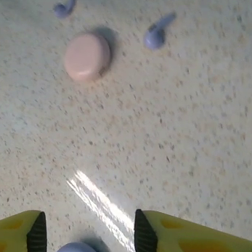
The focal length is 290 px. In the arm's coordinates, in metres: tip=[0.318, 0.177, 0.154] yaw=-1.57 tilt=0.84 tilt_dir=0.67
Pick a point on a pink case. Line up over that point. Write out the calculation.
Pink case: at (86, 57)
Going straight down, the gripper lands at: (203, 189)
Error right in the picture ≈ -0.091 m
Error up in the picture ≈ 0.120 m
Picture right, in the arm's axes = (cos(yaw), sin(yaw)) = (cos(-1.57), sin(-1.57)) = (0.001, -1.000)
Picture up, in the arm's axes = (-sin(yaw), cos(yaw)) = (1.000, 0.001)
Move = error right * picture right + error up * picture up = -0.091 * (0.001, -1.000) + 0.120 * (1.000, 0.001) = (0.120, 0.091) m
Target = tip + move = (0.318, 0.177) + (0.120, 0.091) = (0.438, 0.268) m
Distance to move = sqrt(0.120^2 + 0.091^2) = 0.151 m
Already lined up (within 0.02 m)? 0.151 >= 0.02, so no
